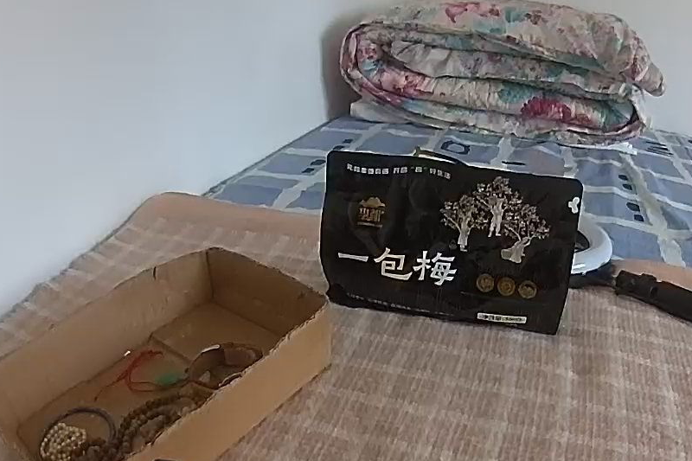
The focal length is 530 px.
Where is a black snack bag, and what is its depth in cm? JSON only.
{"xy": [435, 237], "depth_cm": 48.6}
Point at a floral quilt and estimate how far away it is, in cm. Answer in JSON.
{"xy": [502, 66], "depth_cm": 110.6}
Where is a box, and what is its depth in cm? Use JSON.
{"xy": [214, 296], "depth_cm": 50.8}
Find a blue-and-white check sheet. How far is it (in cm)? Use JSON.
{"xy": [665, 202], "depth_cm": 88.7}
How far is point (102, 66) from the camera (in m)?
0.55
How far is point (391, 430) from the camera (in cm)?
38.7
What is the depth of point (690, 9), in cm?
125.5
